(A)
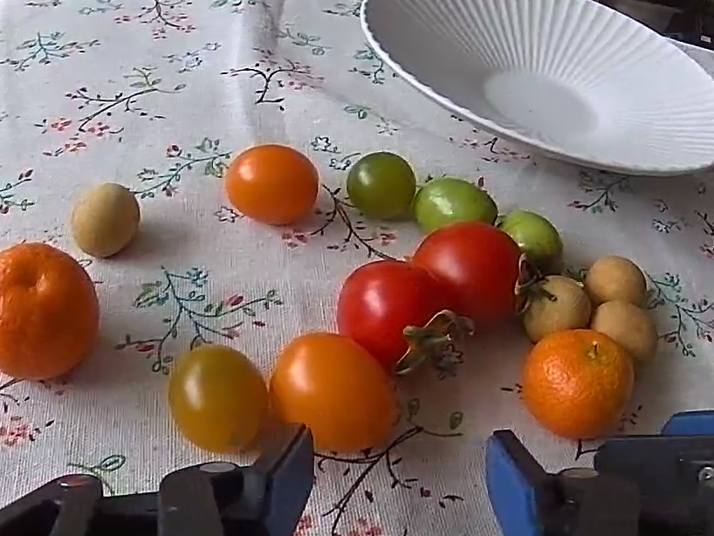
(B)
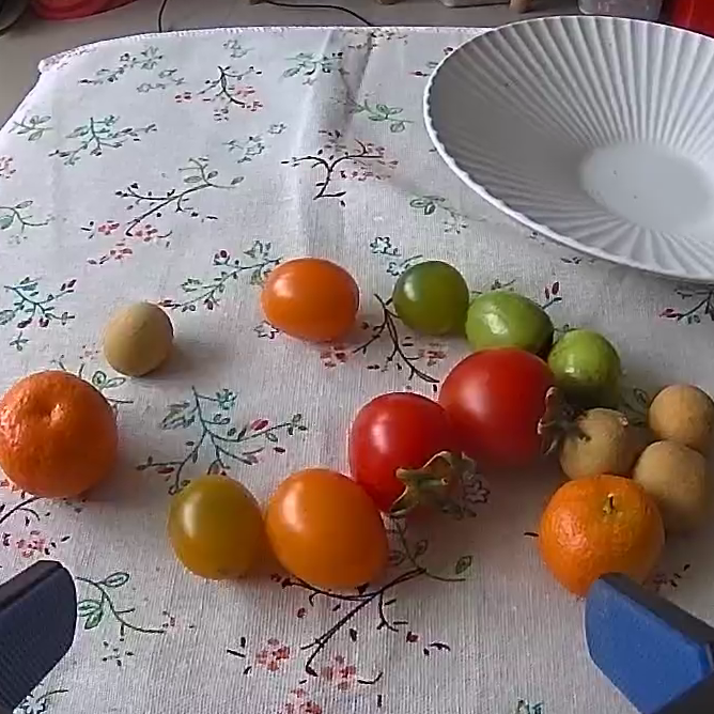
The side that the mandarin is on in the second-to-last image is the left.
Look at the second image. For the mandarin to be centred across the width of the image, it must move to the left.
